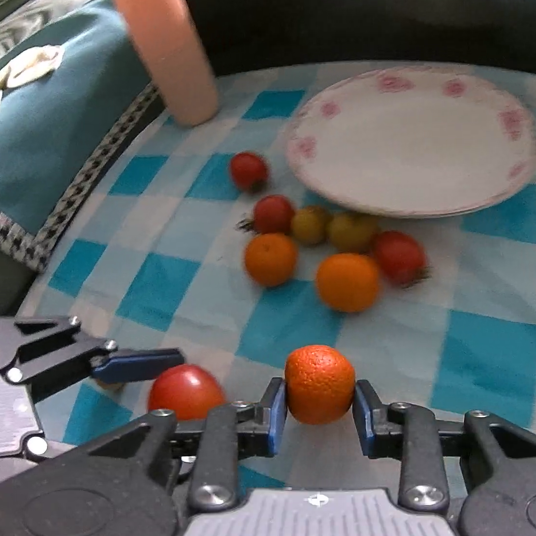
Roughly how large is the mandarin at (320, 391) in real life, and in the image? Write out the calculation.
True size ≈ 3.1 cm
Edge pixels: (320, 345), (320, 424)
Size in pixels = 424 − 345 = 79 px
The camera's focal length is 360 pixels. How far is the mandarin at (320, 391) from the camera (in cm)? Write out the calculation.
Distance = focal length × true size ÷ size in pixels = 360 × 3.1 ÷ 79 = 14.1 cm
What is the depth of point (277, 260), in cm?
20.7
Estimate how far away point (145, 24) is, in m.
0.230
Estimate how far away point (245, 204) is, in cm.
26.6
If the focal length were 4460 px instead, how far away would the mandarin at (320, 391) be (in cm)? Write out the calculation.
Distance = focal length × true size ÷ size in pixels = 4460 × 3.1 ÷ 79 = 175.0 cm
